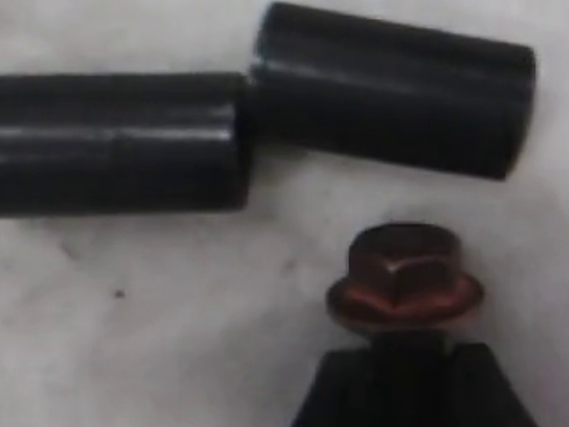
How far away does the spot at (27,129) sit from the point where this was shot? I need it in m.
Roughly 0.089 meters.
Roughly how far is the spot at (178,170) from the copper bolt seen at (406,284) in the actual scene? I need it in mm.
28 millimeters or so.
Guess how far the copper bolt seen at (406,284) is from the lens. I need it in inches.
Around 3.8 inches.
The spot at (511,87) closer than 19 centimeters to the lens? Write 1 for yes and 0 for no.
1
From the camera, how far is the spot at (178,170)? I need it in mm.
89 millimeters.
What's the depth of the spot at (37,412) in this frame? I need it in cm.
That's 11.3 centimeters.
